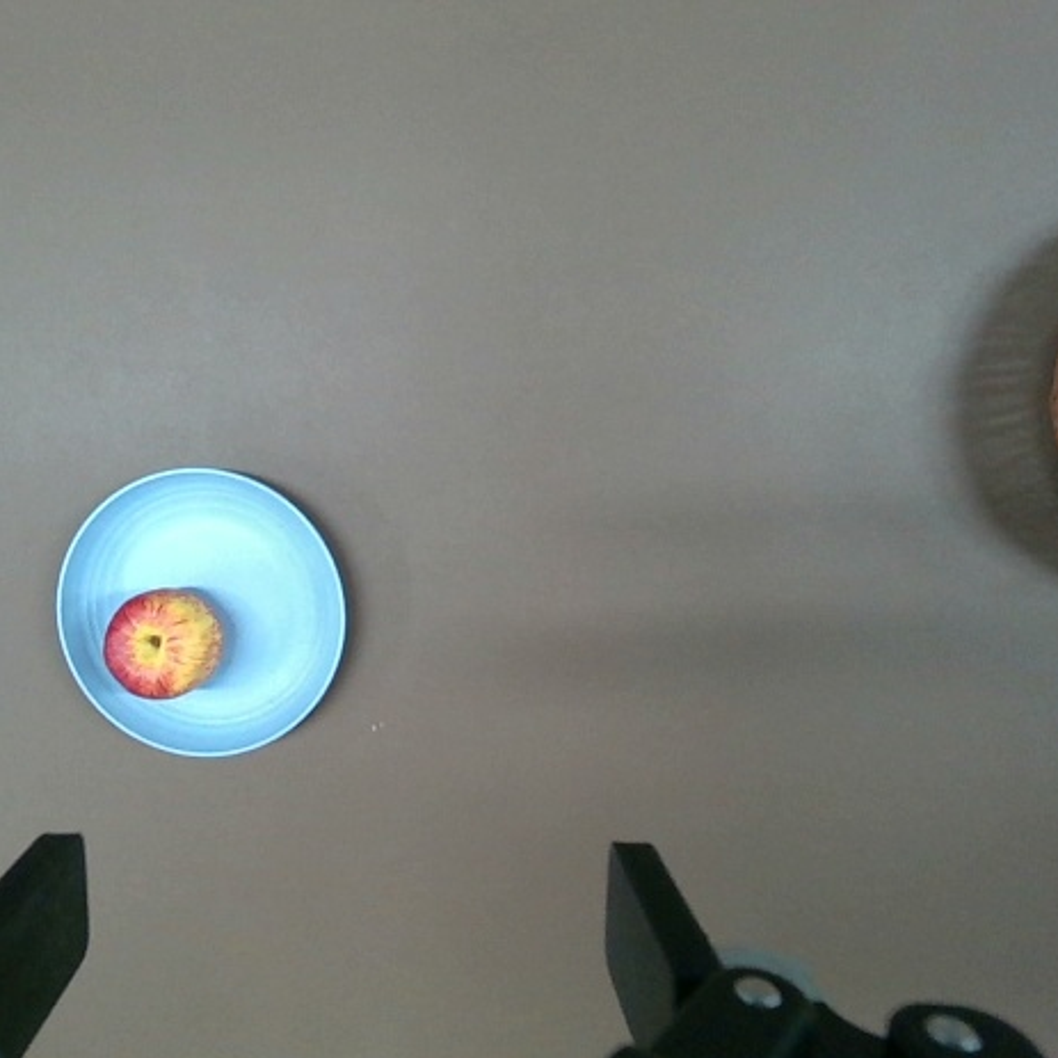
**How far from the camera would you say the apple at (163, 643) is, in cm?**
56.2 centimeters.

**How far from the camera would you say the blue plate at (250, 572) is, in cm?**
61.3 centimeters.

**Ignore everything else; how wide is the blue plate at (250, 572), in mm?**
Best guess: 199 millimeters.

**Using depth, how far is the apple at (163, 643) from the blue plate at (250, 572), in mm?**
They're about 82 millimeters apart.

